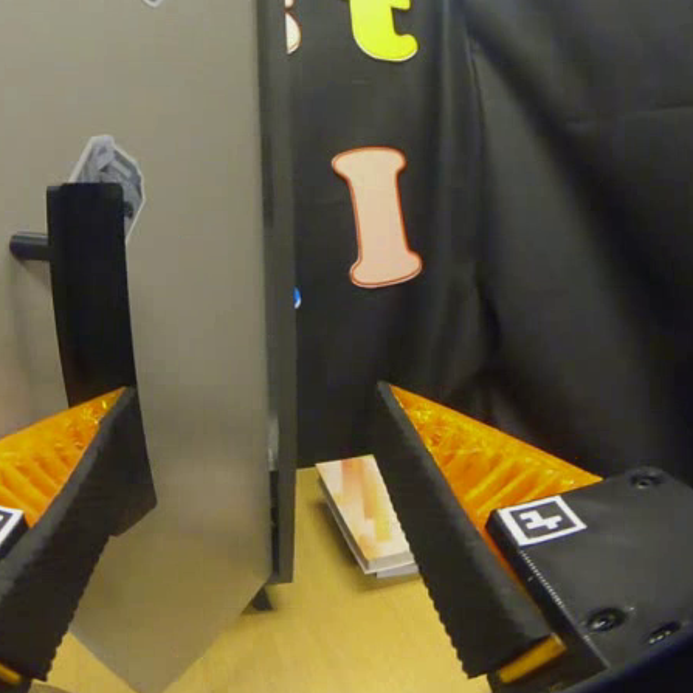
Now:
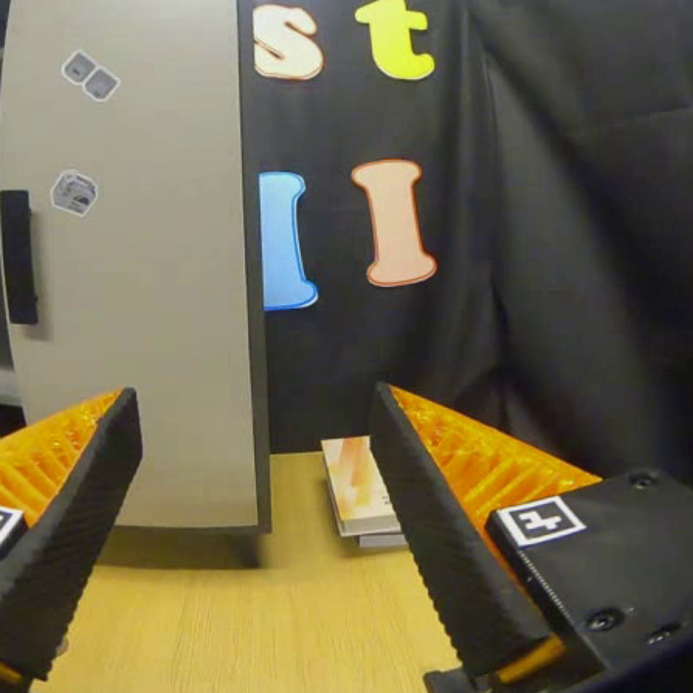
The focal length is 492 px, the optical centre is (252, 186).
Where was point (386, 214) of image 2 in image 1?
[369, 207]
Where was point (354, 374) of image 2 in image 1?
[342, 378]
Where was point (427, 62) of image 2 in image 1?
[409, 44]
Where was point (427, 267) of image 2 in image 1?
[412, 265]
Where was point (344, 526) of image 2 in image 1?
[366, 564]
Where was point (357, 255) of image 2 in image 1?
[339, 251]
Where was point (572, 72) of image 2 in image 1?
[573, 61]
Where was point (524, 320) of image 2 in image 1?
[513, 320]
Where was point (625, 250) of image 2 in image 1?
[629, 249]
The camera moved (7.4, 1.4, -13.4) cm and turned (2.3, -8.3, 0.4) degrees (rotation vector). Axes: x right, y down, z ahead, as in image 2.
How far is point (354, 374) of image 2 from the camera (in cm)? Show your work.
Match in image 1: (342, 378)
Lens distortion: too large to triangulate
Estimated depth ≈ 97.8 cm
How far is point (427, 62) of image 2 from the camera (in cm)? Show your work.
Match in image 1: (409, 44)
Lens distortion: too large to triangulate
Estimated depth ≈ 115.6 cm
